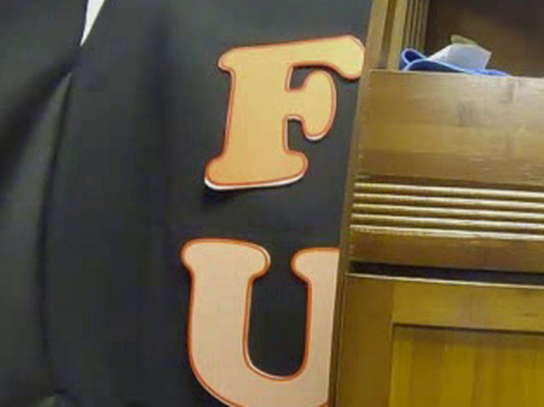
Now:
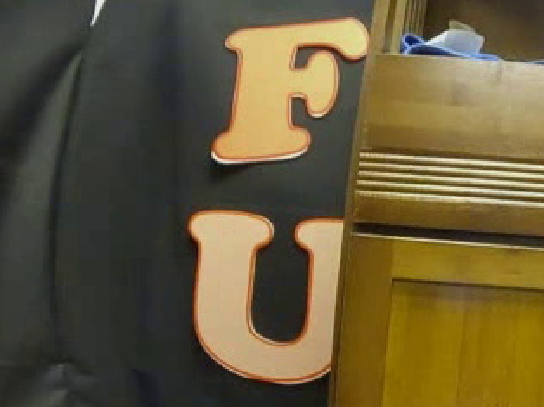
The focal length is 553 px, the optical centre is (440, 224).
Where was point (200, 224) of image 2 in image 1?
[193, 252]
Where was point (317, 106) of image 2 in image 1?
[314, 128]
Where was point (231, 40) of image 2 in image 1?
[224, 60]
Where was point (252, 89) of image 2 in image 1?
[246, 111]
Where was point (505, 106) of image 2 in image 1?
[517, 127]
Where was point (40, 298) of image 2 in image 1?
[30, 328]
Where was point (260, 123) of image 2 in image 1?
[255, 147]
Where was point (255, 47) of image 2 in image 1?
[249, 67]
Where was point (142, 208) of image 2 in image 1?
[134, 235]
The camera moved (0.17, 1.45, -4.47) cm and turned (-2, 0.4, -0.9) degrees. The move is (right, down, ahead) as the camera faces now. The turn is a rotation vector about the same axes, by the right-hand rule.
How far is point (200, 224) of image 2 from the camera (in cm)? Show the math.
Match in image 1: (193, 252)
Lens distortion: too large to triangulate
Depth by eye ≈ 87.9 cm
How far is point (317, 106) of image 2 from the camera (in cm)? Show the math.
Match in image 1: (314, 128)
Lens distortion: too large to triangulate
Depth by eye ≈ 92.0 cm
